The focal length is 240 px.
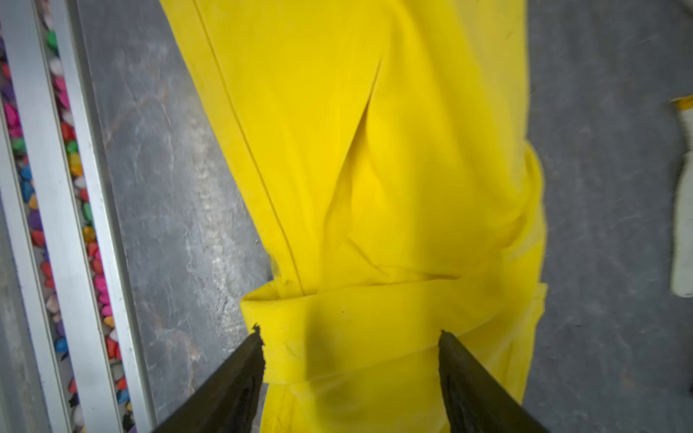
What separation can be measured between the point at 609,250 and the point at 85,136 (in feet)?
1.52

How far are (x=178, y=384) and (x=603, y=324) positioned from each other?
15.11 inches

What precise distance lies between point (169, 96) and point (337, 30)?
5.22 inches

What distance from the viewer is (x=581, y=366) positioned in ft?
0.77

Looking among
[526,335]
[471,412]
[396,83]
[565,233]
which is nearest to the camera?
[471,412]

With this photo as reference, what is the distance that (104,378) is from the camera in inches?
6.81

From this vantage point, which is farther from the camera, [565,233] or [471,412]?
[565,233]

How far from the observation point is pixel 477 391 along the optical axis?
6.7cm

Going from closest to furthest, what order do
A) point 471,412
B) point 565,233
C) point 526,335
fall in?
1. point 471,412
2. point 526,335
3. point 565,233

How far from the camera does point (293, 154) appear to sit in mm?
171

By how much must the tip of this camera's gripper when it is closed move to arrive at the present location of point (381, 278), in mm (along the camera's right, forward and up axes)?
(24, 85, 4)

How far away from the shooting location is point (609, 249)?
0.800 feet

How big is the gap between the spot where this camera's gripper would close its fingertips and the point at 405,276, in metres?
0.10

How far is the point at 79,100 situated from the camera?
174 millimetres

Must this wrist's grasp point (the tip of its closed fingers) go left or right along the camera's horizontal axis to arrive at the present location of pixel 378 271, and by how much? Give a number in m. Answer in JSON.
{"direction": "right", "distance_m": 0.022}

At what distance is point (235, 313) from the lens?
0.609 feet

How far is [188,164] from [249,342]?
0.15 metres

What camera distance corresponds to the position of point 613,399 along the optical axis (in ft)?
0.79

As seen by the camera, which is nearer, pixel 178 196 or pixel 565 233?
pixel 178 196

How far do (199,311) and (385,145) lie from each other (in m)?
0.18

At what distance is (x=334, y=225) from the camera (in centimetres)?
17.6

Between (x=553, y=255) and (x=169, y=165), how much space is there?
34.2cm

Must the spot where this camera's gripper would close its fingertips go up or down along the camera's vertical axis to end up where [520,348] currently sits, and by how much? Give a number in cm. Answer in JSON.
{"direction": "down", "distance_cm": 5.8}

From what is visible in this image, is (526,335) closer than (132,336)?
No

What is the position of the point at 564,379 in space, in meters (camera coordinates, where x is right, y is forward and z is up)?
(0.207, 0.232, -0.150)

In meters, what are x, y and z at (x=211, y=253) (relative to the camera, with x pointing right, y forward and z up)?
(-0.103, 0.184, -0.030)

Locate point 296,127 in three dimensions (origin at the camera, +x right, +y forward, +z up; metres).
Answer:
(-0.036, 0.170, 0.055)
